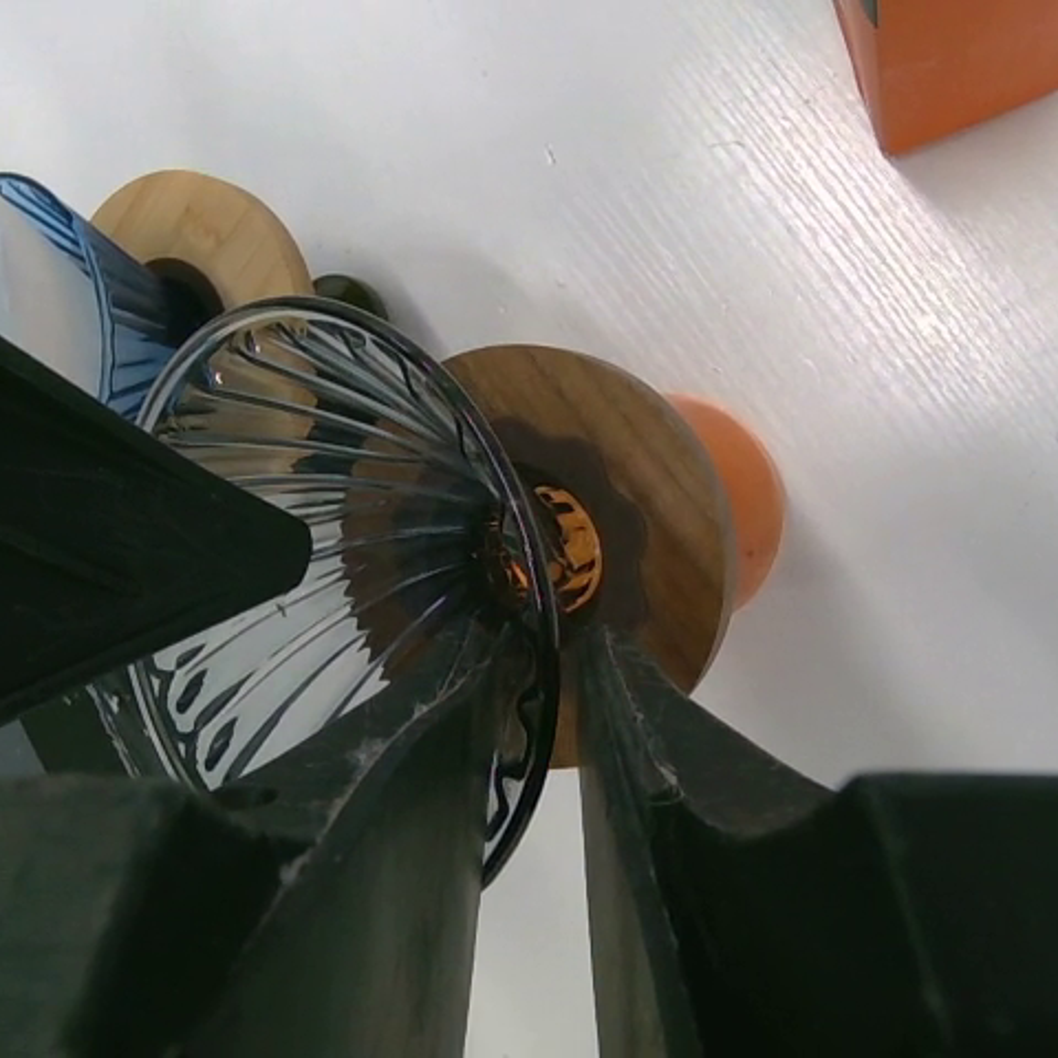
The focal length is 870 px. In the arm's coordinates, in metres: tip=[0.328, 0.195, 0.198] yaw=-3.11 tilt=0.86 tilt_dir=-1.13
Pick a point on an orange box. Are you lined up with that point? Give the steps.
Orange box: at (940, 65)
Where the gripper would land if lowered vertically: (622, 589)
Error right in the picture ≈ 0.057 m
Error up in the picture ≈ 0.130 m
Picture right, in the arm's axes = (cos(yaw), sin(yaw)) = (cos(-3.11), sin(-3.11)) = (-1.000, -0.032)
Picture up, in the arm's axes = (-sin(yaw), cos(yaw)) = (0.032, -1.000)
Move = error right × picture right + error up × picture up = 0.057 × (-1.000, -0.032) + 0.130 × (0.032, -1.000) = (-0.053, -0.132) m
Target = tip + move = (0.328, 0.195) + (-0.053, -0.132) = (0.275, 0.063) m
Length of the move = √((-0.053)² + (-0.132)²) = 0.142 m
Lined up (within 0.02 m)? 0.142 ≥ 0.02, so no
